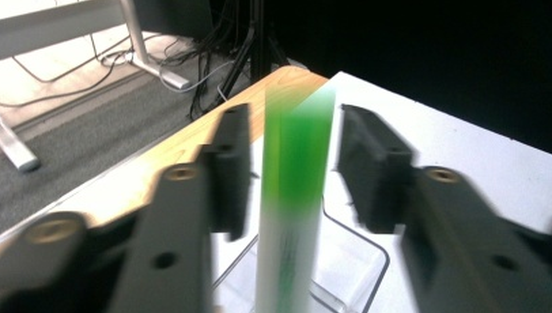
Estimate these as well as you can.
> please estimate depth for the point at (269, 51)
The range from the camera to the point at (269, 51) is 55.3 inches.
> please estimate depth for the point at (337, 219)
The range from the camera to the point at (337, 219) is 10.8 inches.
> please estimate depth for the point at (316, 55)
The range from the camera to the point at (316, 55) is 47.7 inches.
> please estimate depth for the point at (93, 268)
The range from the camera to the point at (93, 268) is 2.5 inches.
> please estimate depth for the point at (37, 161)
The range from the camera to the point at (37, 161) is 43.7 inches.
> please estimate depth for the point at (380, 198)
The range from the camera to the point at (380, 198) is 3.4 inches.
